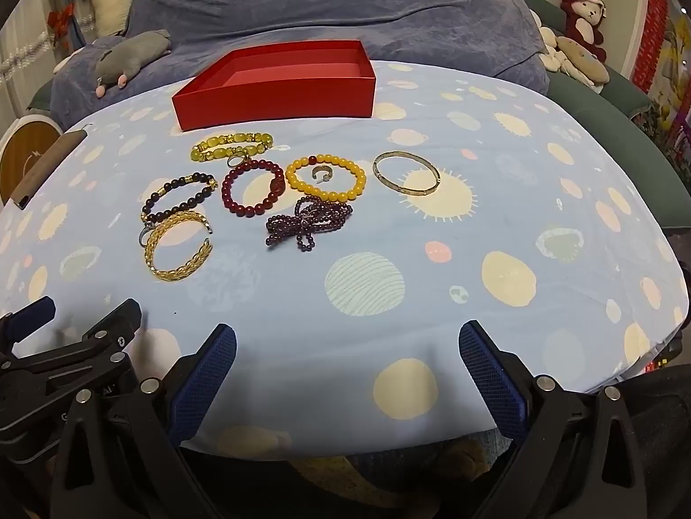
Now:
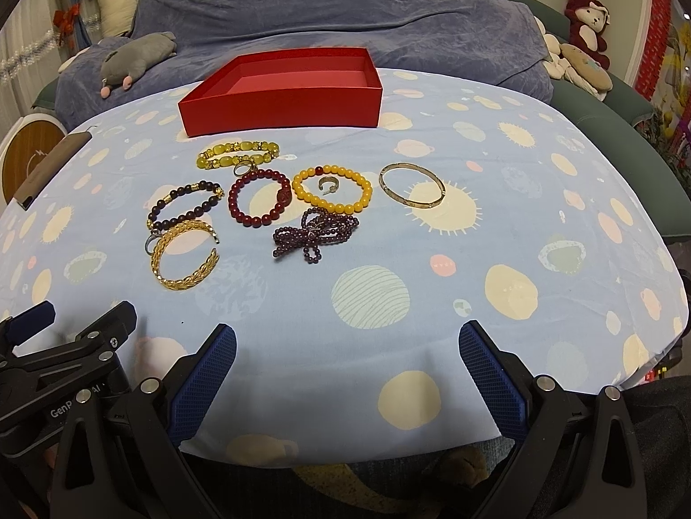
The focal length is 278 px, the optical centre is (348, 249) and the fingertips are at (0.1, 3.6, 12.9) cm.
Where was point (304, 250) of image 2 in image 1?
[297, 238]
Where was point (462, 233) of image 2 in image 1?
[458, 219]
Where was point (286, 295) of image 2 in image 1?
[279, 283]
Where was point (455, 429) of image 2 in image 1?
[453, 419]
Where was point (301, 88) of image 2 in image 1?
[294, 80]
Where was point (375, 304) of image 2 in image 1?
[369, 291]
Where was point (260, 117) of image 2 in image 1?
[254, 109]
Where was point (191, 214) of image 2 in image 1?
[185, 205]
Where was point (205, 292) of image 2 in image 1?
[197, 282]
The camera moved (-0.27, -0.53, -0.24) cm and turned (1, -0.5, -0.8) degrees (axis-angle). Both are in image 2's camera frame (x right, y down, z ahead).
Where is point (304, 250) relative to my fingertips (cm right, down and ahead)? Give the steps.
In image 1: (297, 238)
Lens distortion: small
Without the rotation = (297, 238) rotated by (-1, 0.5, 0.8) degrees = (300, 242)
Parallax in y = 242 - 250 = -8 px, too small to triangulate
Depth ≈ 18.6 cm
Right of the camera = (x - centre x) * depth / focal length = (304 - 348) * 18.6 / 278 = -2.9 cm
Down from the camera = (y - centre y) * depth / focal length = (250 - 249) * 18.6 / 278 = 0.1 cm
From the fingertips = (right, down, depth) - fingertips = (-2.9, 0.1, 18.6) - (0.1, 3.6, 12.9) = (-3.0, -3.5, 5.7) cm
Between the fingers? no
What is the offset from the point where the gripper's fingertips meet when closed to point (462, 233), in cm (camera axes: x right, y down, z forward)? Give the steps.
In image 1: (458, 219)
Lens distortion: small
Without the rotation = (458, 219) rotated by (-1, 0.5, 0.8) degrees = (461, 225)
Parallax in y = 225 - 233 = -8 px, too small to triangulate
Depth ≈ 20.6 cm
Right of the camera ≈ 9.0 cm
Down from the camera ≈ -1.3 cm
From the fingertips = (right, down, depth) - fingertips = (9.0, -1.3, 20.6) - (0.1, 3.6, 12.9) = (8.9, -4.9, 7.7) cm
Between the fingers? no
